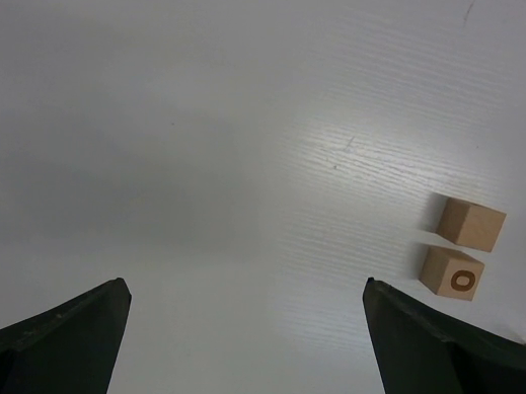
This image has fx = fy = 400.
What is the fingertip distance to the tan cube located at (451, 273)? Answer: 199 mm
